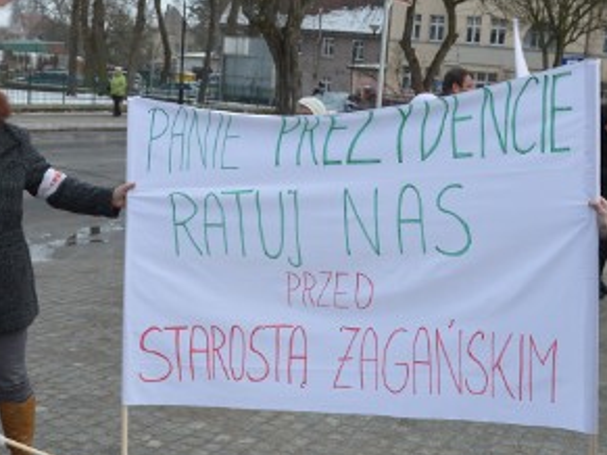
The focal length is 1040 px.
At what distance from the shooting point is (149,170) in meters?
4.23

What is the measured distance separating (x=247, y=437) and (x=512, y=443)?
4.68 ft

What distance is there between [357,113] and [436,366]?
100 cm

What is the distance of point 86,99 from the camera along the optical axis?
140 ft

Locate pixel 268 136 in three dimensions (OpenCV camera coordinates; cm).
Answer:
(-14, -36, 418)

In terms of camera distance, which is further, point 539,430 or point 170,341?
point 539,430

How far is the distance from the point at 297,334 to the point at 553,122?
1.25 metres

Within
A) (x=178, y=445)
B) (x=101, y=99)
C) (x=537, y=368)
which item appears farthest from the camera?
(x=101, y=99)

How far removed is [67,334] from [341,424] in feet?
8.44

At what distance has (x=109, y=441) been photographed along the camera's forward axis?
17.3 ft

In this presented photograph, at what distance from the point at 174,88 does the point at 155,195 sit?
5322cm

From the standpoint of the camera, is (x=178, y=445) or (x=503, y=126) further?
(x=178, y=445)

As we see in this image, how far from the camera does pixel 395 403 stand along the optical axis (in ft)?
12.7

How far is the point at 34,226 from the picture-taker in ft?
42.1

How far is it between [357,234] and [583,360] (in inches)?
37.9

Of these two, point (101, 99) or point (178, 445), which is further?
point (101, 99)

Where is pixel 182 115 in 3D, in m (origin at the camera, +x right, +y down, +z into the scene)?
(-0.49, -0.45, 4.27)

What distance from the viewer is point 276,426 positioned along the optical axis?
18.4 ft

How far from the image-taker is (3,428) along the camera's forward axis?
455cm

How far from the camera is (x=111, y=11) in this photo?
72181mm

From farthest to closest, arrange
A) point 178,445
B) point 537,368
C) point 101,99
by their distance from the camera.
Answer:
1. point 101,99
2. point 178,445
3. point 537,368

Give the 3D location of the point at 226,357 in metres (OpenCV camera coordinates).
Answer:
(-0.30, 0.51, 4.08)

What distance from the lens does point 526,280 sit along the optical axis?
371 centimetres
